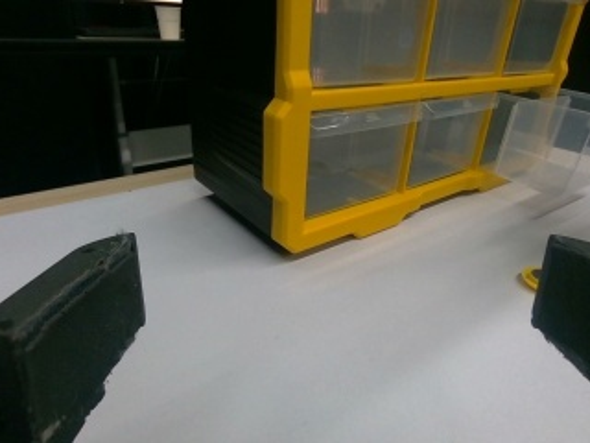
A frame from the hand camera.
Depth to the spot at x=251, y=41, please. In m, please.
Depth: 0.259 m.

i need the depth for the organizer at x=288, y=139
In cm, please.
Close to 25.0 cm.

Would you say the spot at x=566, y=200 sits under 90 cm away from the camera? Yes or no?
Yes.

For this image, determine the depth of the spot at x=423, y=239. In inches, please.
About 13.3 in from the camera.

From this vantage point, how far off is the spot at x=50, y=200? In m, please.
0.373 m, roughly.

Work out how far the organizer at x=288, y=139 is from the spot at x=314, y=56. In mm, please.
They're about 57 mm apart.

